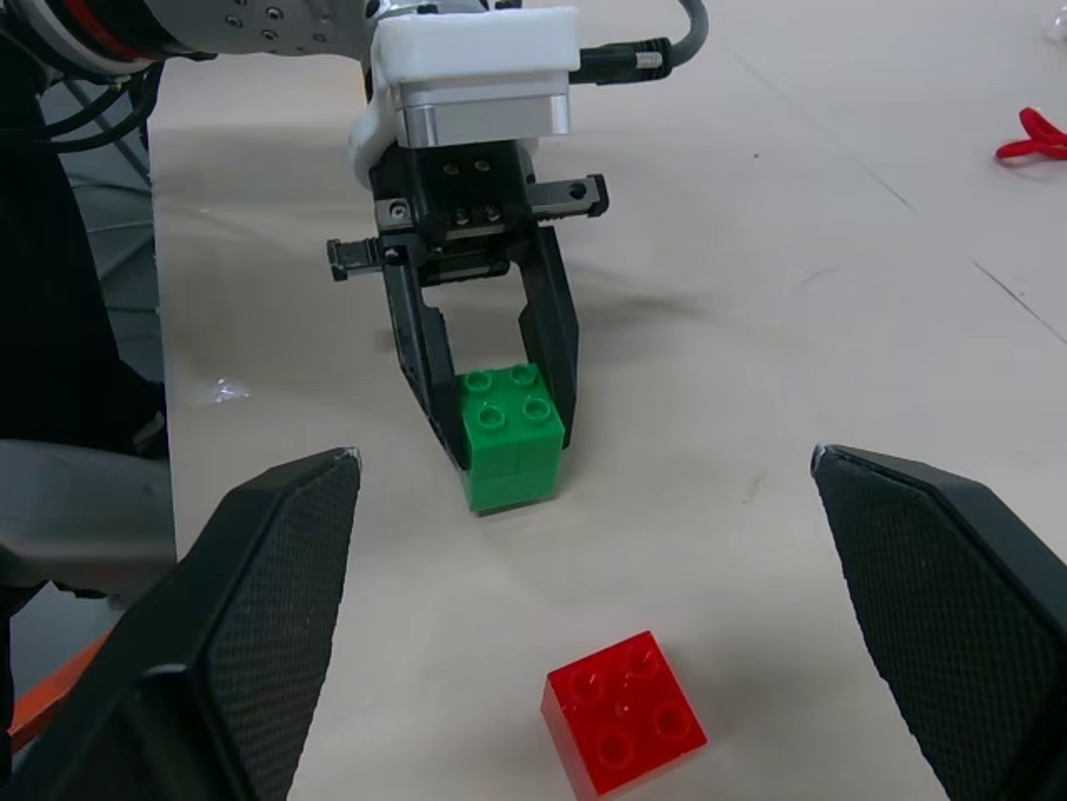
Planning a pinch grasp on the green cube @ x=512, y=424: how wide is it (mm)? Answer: The green cube @ x=512, y=424: about 30 mm.
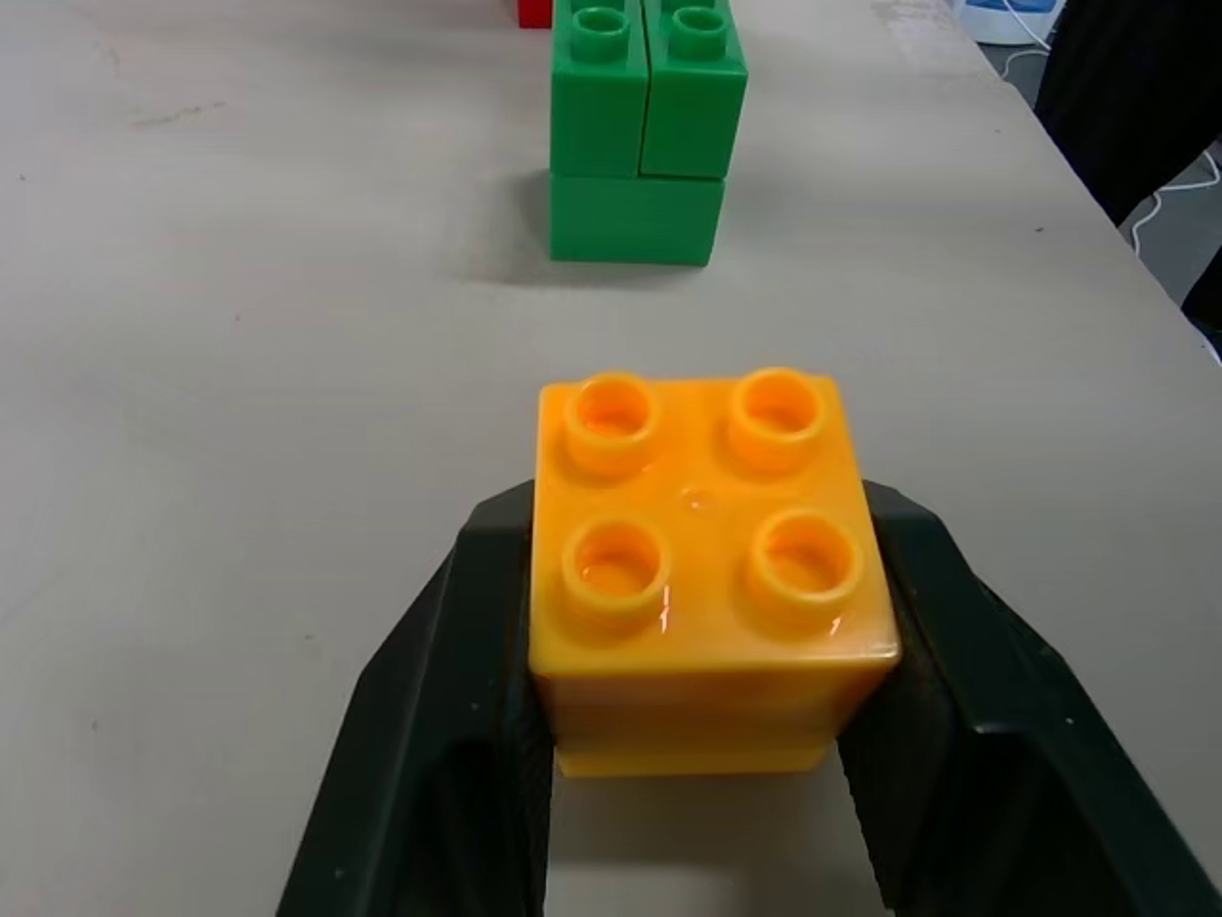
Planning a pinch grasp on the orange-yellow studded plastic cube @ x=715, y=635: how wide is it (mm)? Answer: The orange-yellow studded plastic cube @ x=715, y=635: about 32 mm.
